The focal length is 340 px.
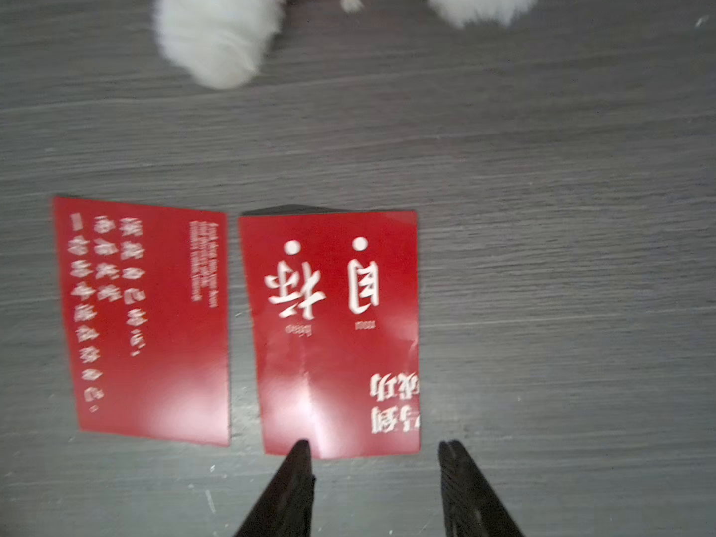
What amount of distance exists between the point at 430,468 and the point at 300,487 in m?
0.160

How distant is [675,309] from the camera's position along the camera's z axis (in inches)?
6.57

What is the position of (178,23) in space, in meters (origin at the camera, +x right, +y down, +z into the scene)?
(-0.070, -0.090, 0.138)

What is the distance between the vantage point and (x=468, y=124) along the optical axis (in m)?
0.162

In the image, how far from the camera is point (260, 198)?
184 millimetres

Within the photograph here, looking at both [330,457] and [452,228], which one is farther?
[330,457]

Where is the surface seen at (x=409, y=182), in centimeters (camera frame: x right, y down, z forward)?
(2.7, -4.2, 17.2)

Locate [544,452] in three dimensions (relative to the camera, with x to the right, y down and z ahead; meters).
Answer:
(0.113, 0.104, 0.194)

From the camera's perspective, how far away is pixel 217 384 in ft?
0.694

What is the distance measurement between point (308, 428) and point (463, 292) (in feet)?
0.396

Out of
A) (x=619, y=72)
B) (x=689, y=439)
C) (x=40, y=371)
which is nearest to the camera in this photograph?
(x=619, y=72)

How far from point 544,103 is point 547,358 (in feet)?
0.417

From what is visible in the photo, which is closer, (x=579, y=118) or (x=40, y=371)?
(x=579, y=118)

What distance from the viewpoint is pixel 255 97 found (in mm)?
172

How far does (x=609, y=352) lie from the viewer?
0.176m

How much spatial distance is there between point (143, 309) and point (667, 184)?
0.958ft

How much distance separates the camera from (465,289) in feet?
0.590

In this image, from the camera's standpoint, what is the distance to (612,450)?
188mm

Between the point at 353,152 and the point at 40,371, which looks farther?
the point at 40,371

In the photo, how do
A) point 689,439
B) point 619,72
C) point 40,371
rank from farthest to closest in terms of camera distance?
point 40,371 > point 689,439 > point 619,72

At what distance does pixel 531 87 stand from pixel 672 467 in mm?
221

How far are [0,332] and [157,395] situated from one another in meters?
0.101

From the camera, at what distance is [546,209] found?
0.166 metres
